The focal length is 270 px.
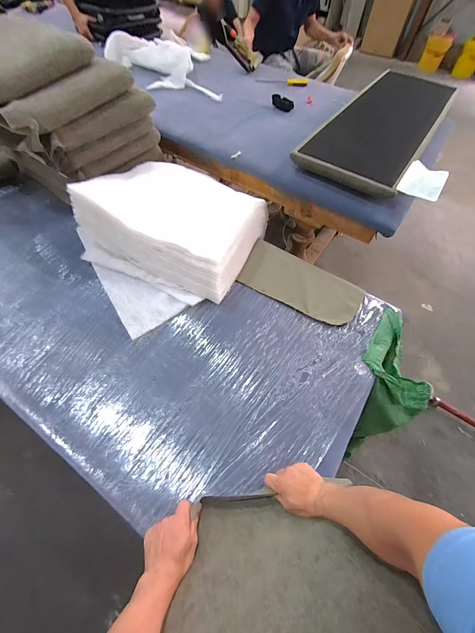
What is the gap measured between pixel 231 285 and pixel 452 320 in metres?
1.496

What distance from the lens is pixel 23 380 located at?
715mm

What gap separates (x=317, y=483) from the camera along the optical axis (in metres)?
0.546

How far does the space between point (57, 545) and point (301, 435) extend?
1.156 meters

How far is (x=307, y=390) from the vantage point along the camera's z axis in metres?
0.726

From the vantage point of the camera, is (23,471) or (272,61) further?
(272,61)

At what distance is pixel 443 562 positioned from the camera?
0.245 m

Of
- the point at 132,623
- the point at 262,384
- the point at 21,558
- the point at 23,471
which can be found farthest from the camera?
the point at 23,471

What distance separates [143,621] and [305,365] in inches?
22.74

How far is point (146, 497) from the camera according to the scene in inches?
23.52

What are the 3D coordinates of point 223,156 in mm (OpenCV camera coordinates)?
(-59, -670, 1133)

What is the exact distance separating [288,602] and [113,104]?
1248 millimetres

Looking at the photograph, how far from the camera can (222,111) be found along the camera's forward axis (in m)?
1.287

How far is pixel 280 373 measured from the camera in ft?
2.460

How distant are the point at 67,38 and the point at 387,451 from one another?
1.948 m

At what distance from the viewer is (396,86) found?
4.240 feet

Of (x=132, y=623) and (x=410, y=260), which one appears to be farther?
(x=410, y=260)

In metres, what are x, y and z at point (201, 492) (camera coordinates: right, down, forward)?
(-0.081, 0.392, 0.601)

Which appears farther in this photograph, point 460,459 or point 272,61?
point 272,61

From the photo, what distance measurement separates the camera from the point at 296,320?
0.844 m

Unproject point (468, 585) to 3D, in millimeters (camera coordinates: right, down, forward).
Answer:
(189, 220, 221)

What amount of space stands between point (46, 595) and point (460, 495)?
5.488ft

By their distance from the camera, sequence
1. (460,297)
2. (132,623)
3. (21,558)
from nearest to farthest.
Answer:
1. (132,623)
2. (21,558)
3. (460,297)
